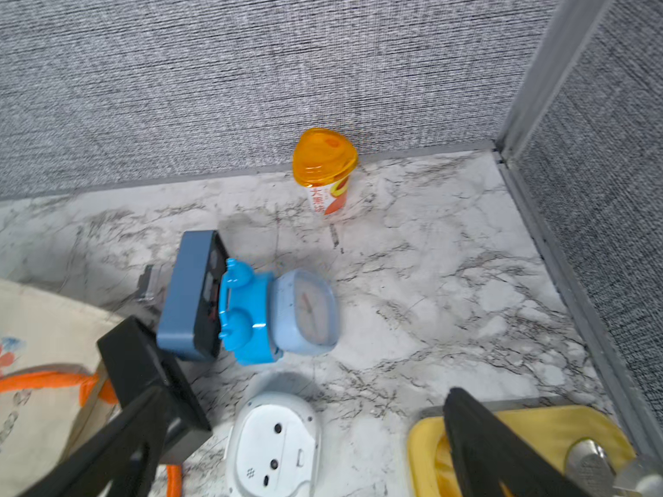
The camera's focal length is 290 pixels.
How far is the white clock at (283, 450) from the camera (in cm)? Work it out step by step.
Real size: about 10.0 cm
Edges: (226, 450), (320, 450)
Size in pixels = 320 - 226 = 94 px
Distance = focal length * real size / size in pixels = 290 * 10.0 / 94 = 30.9 cm
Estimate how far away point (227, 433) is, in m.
0.35
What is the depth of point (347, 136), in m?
0.50
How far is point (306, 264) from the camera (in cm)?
45.7
